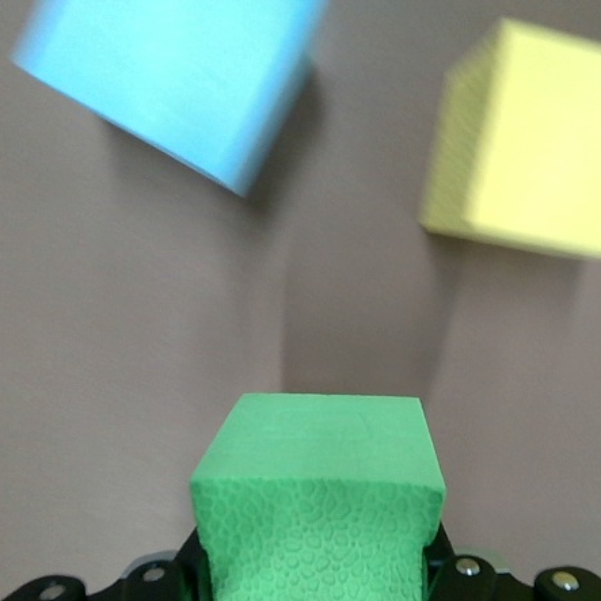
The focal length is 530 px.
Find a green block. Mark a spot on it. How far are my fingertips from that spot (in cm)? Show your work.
Where the fingertips would meet: at (322, 518), depth ≈ 16.4 cm
Green block: at (319, 489), depth ≈ 11.9 cm
Ahead = object depth − fingertip depth = 11.9 − 16.4 = -4.5 cm
Right of the fingertips ≈ 0.2 cm
Down from the fingertips ≈ -2.3 cm
Distance = √(ahead² + right² + down²) = √((-4.5)² + 0.2² + (-2.3)²) = 5.1 cm
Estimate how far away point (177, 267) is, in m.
0.211
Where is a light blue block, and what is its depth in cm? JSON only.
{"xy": [201, 78], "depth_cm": 14.4}
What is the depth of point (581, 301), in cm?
23.4
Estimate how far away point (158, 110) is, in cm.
14.5
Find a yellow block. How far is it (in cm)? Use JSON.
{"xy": [560, 125], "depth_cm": 15.7}
